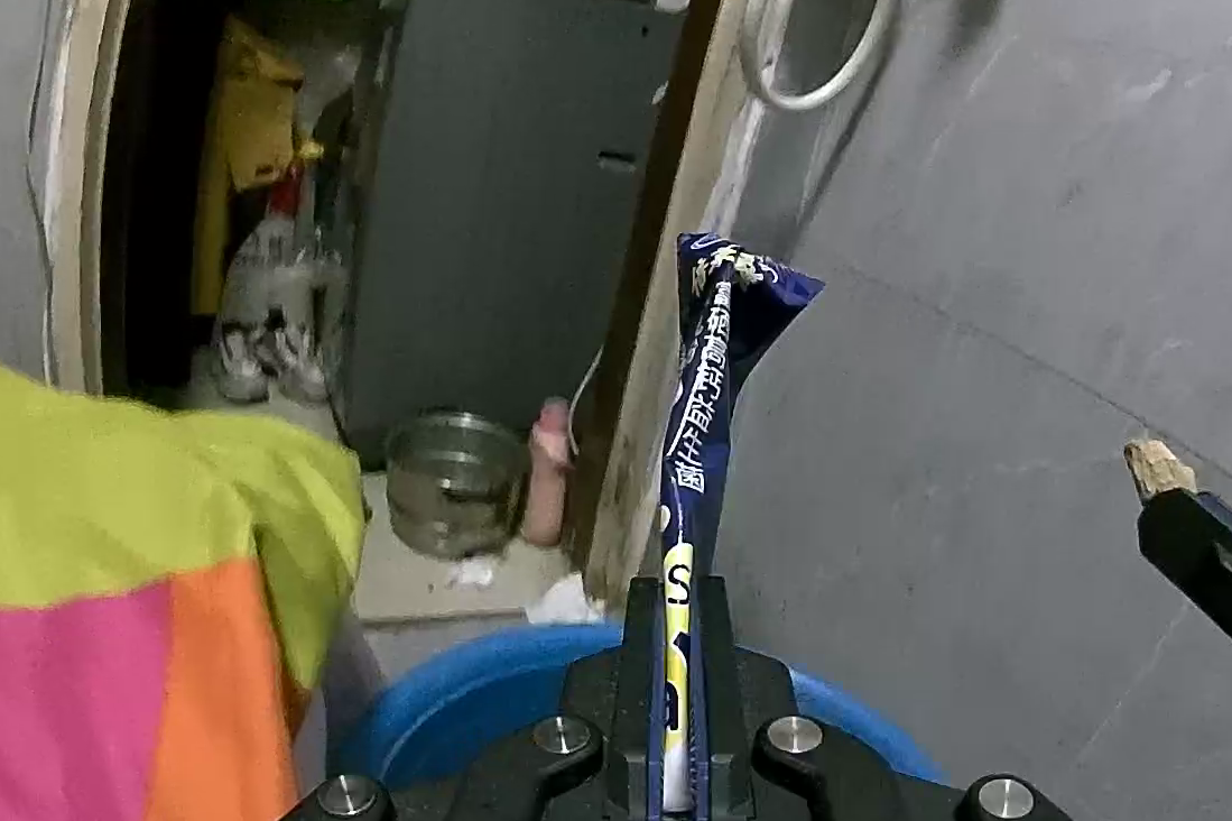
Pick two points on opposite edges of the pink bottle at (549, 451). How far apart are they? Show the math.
Actual size ≈ 23.6 cm
Edge pixels: (541, 546), (554, 398)
Size in the image = √((554 - 541)² + (546 - 398)²) = 149 px
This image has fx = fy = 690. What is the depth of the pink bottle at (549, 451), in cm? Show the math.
Depth = focal length · actual size / size in the image = 690 · 23.6 / 149 = 109.3 cm
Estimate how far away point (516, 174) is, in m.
1.017
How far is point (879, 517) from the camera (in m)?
0.696
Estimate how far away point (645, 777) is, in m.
0.071
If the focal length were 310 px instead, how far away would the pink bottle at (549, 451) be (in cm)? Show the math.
Depth = focal length · actual size / size in the image = 310 · 23.6 / 149 = 49.1 cm
